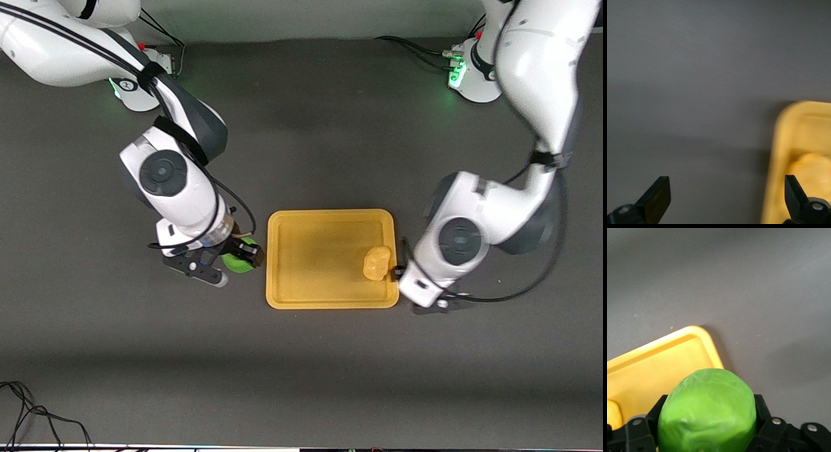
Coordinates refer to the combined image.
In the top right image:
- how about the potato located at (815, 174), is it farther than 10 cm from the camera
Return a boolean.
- True
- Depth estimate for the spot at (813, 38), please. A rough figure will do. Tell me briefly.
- It's about 24 cm away.
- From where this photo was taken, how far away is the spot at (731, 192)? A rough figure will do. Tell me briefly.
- Roughly 31 cm from the viewpoint.
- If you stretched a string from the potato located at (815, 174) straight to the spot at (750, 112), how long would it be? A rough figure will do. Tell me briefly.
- Somewhere around 11 cm.
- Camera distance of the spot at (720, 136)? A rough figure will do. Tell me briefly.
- It's about 29 cm away.
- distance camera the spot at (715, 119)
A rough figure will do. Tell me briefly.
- Roughly 28 cm from the viewpoint.
